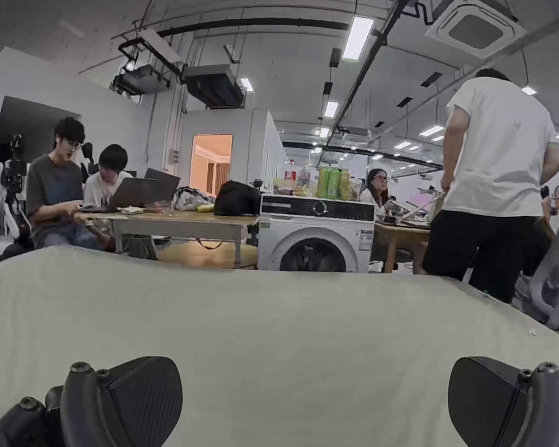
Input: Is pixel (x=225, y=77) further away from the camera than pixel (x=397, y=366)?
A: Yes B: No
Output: A
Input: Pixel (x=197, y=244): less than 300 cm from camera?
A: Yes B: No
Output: A
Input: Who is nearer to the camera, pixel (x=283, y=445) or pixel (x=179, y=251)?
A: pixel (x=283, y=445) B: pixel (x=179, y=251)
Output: A
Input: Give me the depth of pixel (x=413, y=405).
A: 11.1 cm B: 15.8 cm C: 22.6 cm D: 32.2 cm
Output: C
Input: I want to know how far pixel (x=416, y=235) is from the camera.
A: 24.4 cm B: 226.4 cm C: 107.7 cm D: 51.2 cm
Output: C
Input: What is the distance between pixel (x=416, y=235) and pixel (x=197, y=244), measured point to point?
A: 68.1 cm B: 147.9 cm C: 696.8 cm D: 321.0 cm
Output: B
